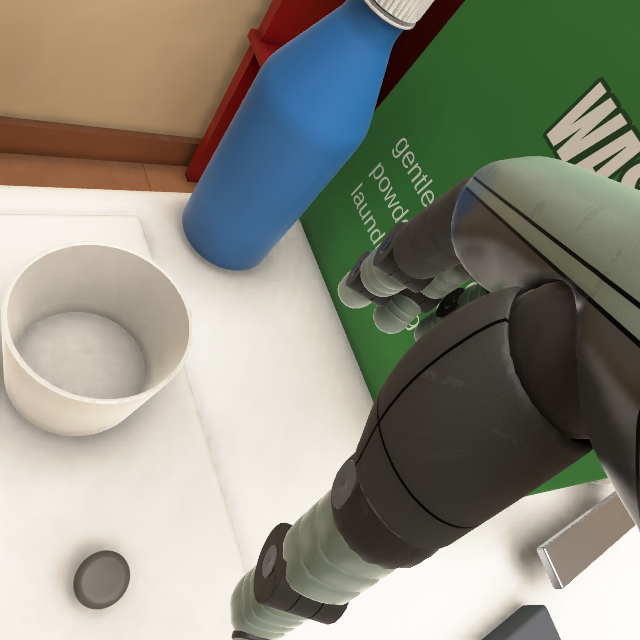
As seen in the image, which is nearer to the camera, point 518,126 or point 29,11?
point 518,126

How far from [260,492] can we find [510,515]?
0.739ft

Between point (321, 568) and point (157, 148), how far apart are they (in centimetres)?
149.9

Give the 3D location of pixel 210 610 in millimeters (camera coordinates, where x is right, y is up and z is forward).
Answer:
(-56, -149, 265)

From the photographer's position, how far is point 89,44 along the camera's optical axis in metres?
1.114

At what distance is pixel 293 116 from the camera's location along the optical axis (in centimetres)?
27.0

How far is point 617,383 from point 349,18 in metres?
0.234

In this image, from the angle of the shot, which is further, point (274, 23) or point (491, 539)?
point (274, 23)

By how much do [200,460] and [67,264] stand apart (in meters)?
0.129

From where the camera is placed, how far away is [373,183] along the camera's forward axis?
0.371m

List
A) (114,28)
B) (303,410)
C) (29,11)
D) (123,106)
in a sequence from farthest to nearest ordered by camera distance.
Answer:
(123,106) > (114,28) > (29,11) > (303,410)

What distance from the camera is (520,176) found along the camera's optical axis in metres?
0.120

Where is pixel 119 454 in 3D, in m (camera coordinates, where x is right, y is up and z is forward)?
(-0.107, -0.071, 0.275)

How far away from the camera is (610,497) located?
450 mm

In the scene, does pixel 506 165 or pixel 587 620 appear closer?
pixel 506 165

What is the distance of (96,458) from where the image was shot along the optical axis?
268mm

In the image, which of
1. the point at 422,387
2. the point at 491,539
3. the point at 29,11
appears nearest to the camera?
the point at 422,387

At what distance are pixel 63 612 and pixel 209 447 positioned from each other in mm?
110

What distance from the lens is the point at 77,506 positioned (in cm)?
25.4

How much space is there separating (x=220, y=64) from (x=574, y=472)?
1296 mm

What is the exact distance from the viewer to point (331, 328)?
1.348 ft

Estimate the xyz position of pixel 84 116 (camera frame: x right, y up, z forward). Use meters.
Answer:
(-0.584, 0.505, 1.284)

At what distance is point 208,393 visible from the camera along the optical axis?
1.085 ft
